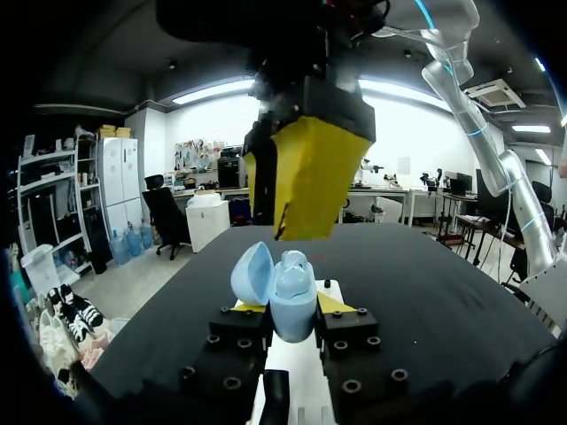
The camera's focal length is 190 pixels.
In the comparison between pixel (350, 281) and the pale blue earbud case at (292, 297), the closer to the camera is the pale blue earbud case at (292, 297).
